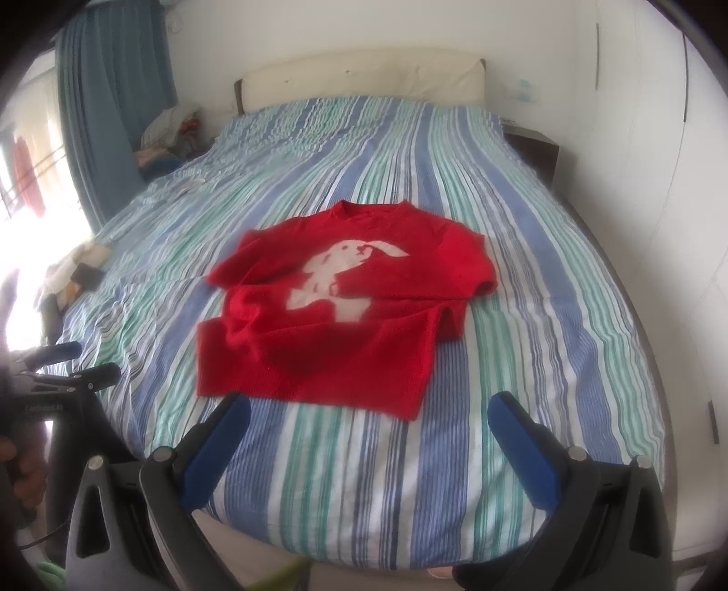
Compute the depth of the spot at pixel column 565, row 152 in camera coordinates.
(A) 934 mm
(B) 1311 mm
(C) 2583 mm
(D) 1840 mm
B
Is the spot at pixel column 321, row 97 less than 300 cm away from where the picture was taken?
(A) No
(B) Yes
B
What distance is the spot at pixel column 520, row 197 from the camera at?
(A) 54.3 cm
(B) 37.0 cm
A
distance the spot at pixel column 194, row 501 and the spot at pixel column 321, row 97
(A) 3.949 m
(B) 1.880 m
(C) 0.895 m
B
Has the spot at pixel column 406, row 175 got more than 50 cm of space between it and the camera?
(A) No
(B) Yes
B
